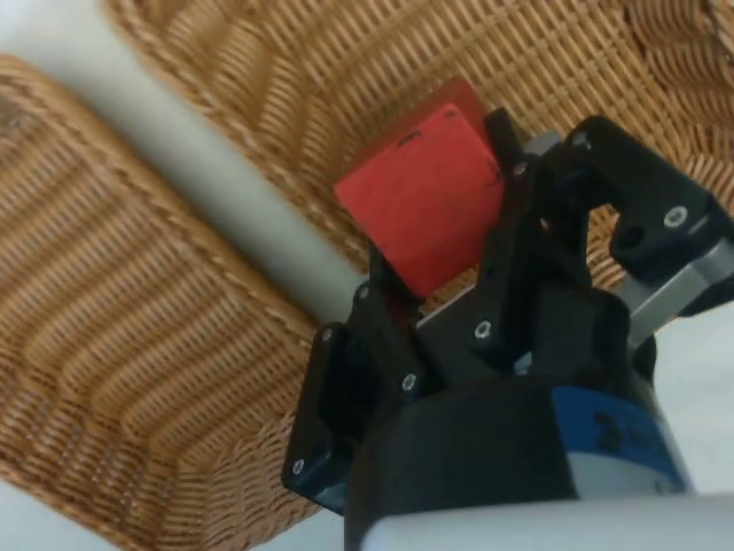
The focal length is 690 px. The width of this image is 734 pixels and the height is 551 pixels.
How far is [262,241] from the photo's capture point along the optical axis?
382 millimetres

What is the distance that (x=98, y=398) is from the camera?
42.5cm

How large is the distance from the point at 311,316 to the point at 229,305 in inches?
1.99

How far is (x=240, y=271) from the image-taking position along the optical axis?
1.038 ft

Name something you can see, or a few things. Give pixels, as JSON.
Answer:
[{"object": "cube", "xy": [424, 212]}]

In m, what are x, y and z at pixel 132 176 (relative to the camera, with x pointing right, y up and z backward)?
(-0.096, 0.045, -0.285)

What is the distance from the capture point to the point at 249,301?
1.065ft

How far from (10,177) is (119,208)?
0.168 ft

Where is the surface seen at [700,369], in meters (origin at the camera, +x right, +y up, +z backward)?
(0.216, -0.053, -0.460)

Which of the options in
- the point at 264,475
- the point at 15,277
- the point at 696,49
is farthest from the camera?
the point at 264,475

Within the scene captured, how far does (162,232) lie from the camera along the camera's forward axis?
36.1 cm

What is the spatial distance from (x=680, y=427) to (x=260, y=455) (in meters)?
0.292

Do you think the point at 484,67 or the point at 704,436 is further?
the point at 704,436

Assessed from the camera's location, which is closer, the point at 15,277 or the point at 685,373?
the point at 15,277

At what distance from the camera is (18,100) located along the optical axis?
0.267 meters

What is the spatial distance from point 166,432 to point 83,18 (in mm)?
250

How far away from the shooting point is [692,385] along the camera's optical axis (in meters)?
0.468

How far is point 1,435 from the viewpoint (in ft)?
1.263
